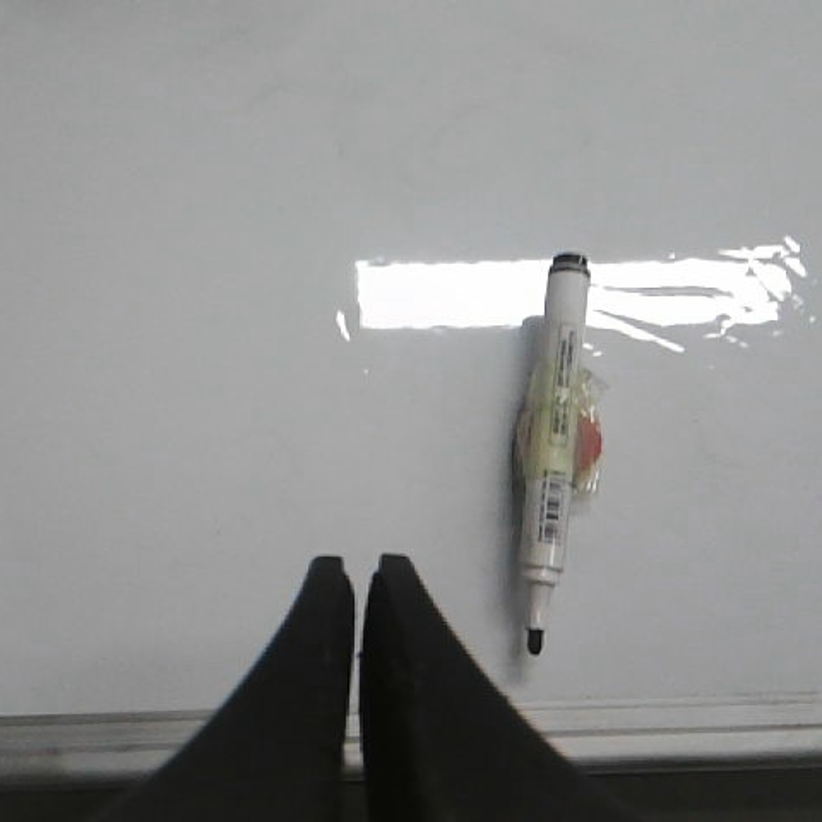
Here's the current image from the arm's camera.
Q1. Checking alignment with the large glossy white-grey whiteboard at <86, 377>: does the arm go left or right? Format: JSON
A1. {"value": "left"}

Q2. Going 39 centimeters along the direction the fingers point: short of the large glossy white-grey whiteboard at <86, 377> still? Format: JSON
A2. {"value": false}

